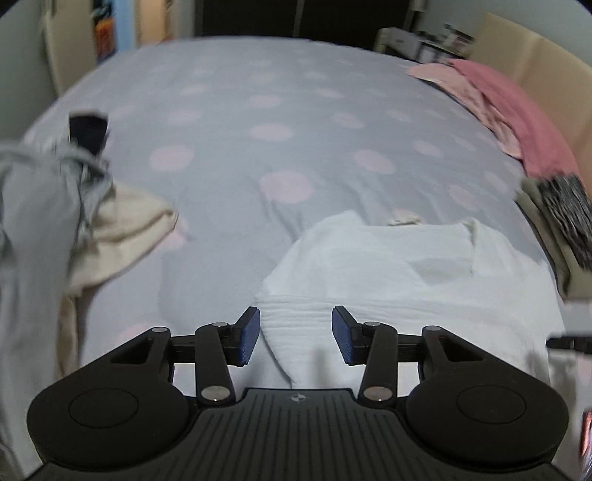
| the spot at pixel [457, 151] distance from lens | 55 centimeters |
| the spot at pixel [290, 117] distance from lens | 49 centimeters |
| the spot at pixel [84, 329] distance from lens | 21 centimeters |
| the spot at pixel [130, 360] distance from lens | 8 centimeters |
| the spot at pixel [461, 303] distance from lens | 28 centimeters |
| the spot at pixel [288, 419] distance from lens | 5 centimeters |
